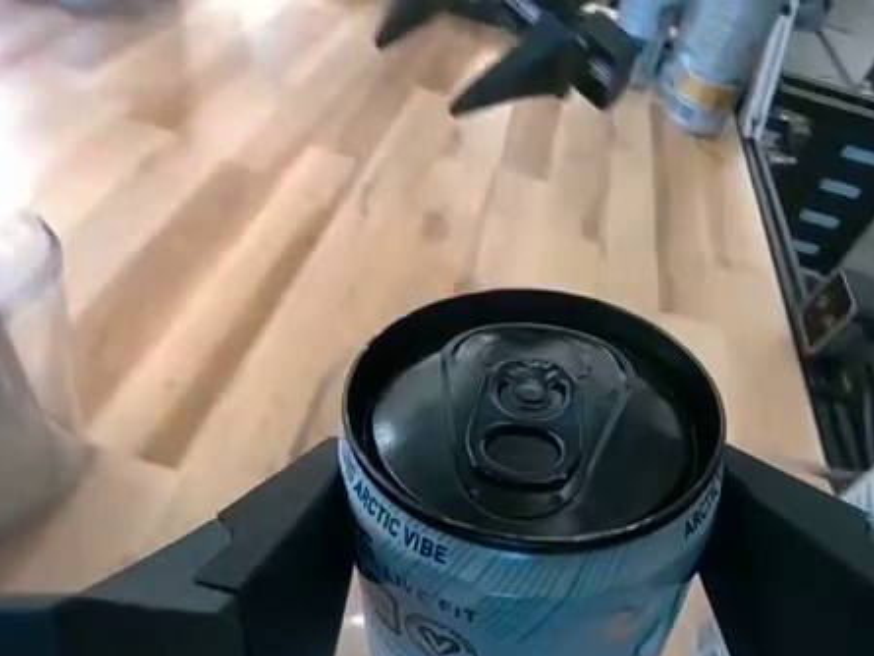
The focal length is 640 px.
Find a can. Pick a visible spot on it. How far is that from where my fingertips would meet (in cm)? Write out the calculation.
Where the fingertips would meet: pixel (532, 470), depth ≈ 11.0 cm
Can: pixel (533, 438), depth ≈ 9.1 cm
Ahead = object depth - fingertip depth = 9.1 - 11.0 = -1.9 cm
Right of the fingertips ≈ -0.2 cm
Down from the fingertips ≈ -0.8 cm
Straight-line distance = sqrt(ahead^2 + right^2 + down^2) = sqrt((-1.9)^2 + (-0.2)^2 + (-0.8)^2) = 2.1 cm
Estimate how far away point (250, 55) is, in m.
0.544
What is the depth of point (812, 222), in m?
0.799
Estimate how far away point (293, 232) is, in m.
0.398
